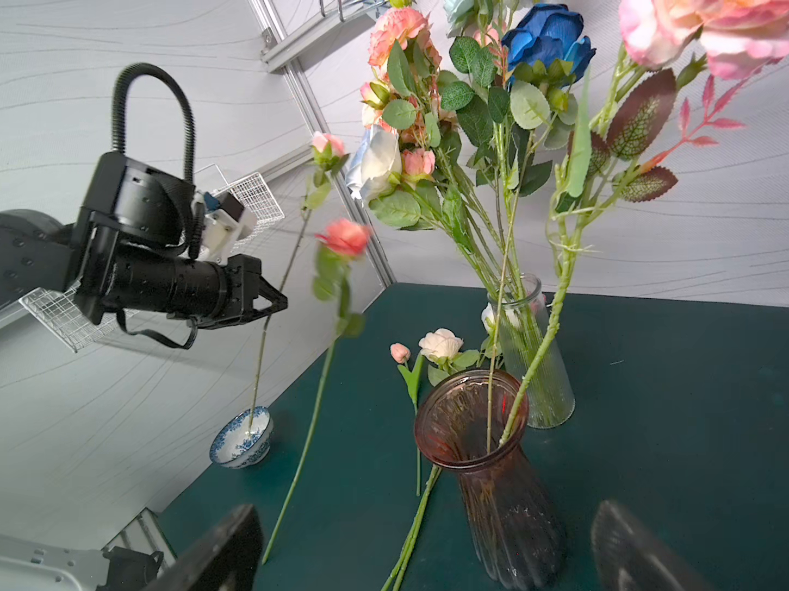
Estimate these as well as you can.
I need the distance between the fingertips and the vase at x=513, y=517.
[1] 54.2 cm
[2] 27.9 cm
[2] 27.9 cm
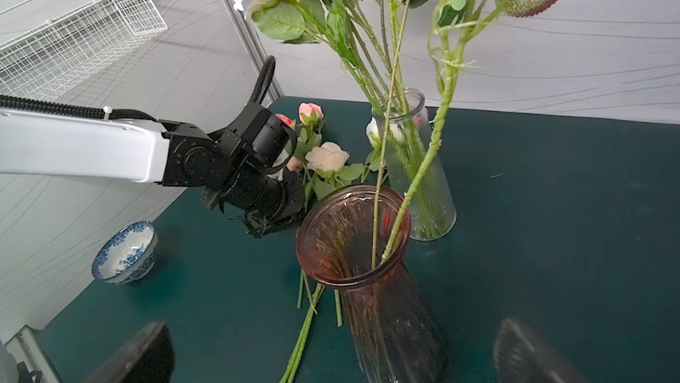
I need the distance between the fingertips and the vase at x=399, y=341.
[1] 27.9 cm
[2] 17.7 cm
[1] 27.9 cm
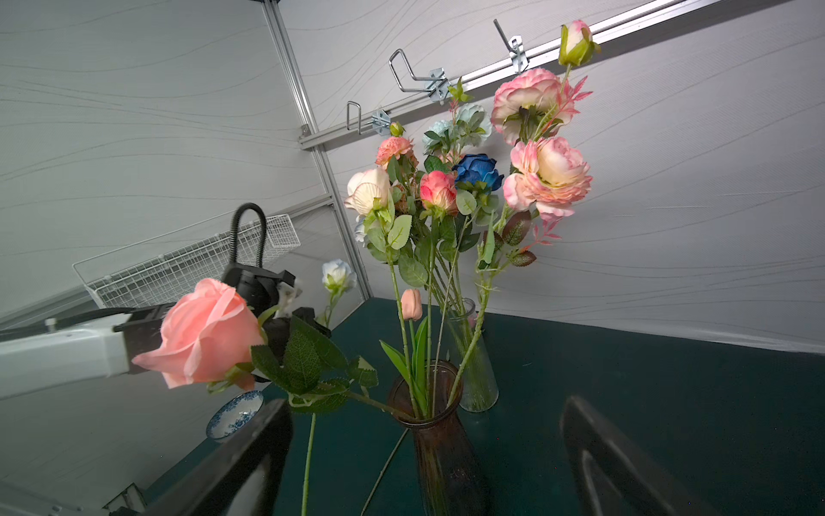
I need the distance between the fingertips and the dark vase at x=453, y=484.
[1] 37.4 cm
[2] 14.3 cm
[3] 23.1 cm
[4] 8.9 cm
[1] 37.4 cm
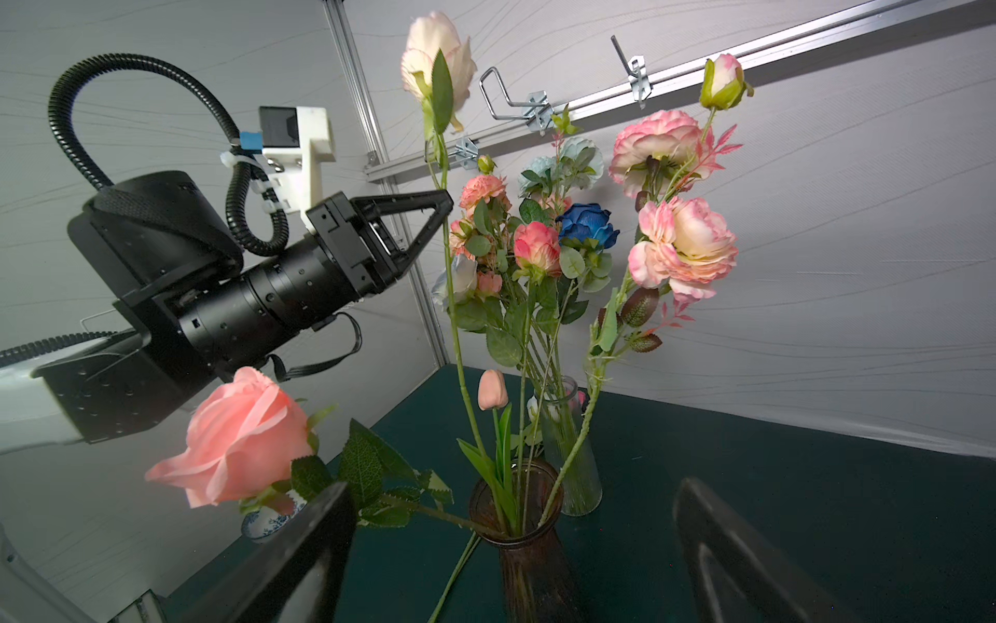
I need the distance between the fingertips and the vase at x=537, y=578.
[1] 22.3 cm
[2] 34.2 cm
[2] 34.2 cm
